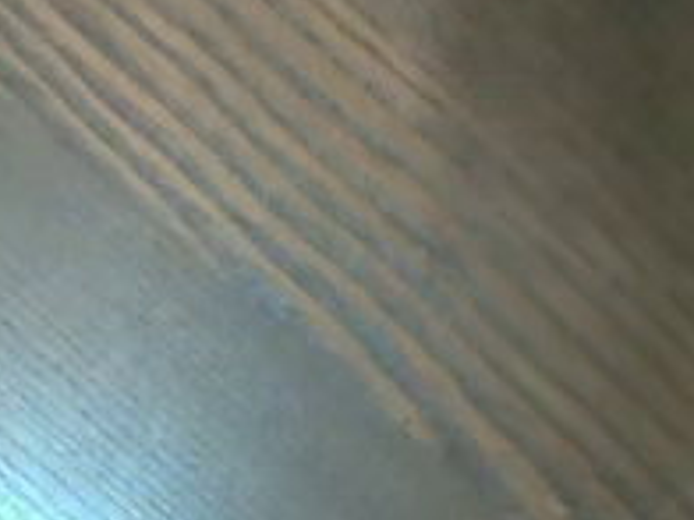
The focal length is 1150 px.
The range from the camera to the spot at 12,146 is 12.8in.
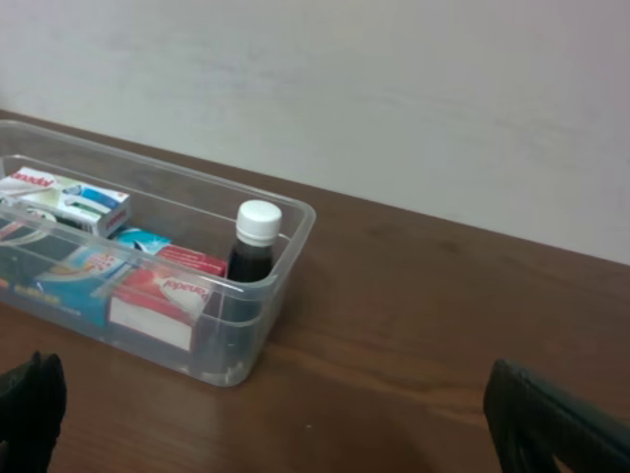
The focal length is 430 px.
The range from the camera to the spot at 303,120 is 22.9in.
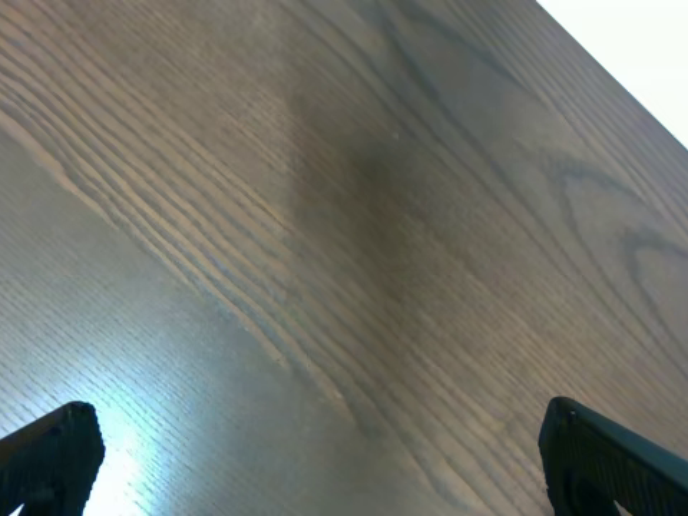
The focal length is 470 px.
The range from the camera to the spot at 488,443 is 14.0in.
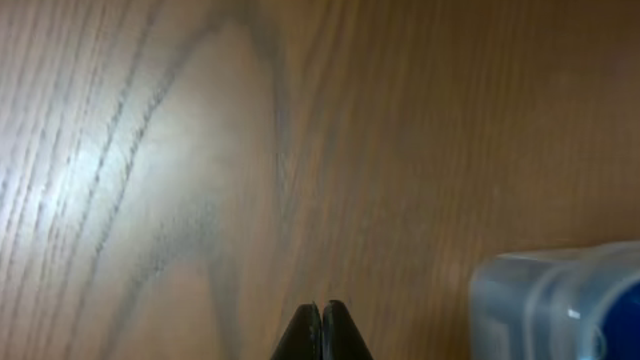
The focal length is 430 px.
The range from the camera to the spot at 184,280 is 7.8in.
